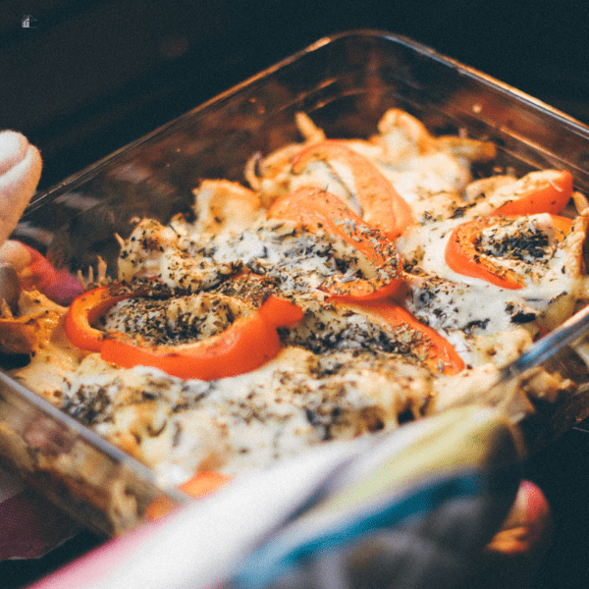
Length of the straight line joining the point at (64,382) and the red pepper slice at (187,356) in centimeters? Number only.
4.8

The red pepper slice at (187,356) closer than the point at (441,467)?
no

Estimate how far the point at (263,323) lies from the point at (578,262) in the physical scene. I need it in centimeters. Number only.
11.9

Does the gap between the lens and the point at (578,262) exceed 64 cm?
no

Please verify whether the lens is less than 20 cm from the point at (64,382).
no

